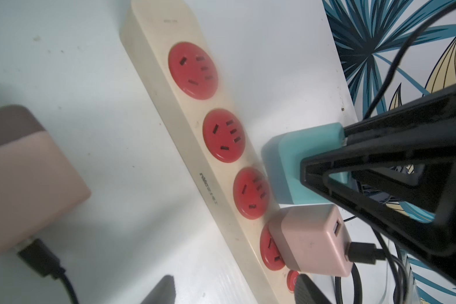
When the teal charger is spotted before the power strip during a straight side-to-side glance across the photo, toward which side, left or right, is the glance moving?
Left.

Is it wrong to say that the teal charger sits right of the power strip from the camera's point of view?
No.

Would the power strip have a smaller row number than the teal charger in an image array where row 0 is the top?
Yes.

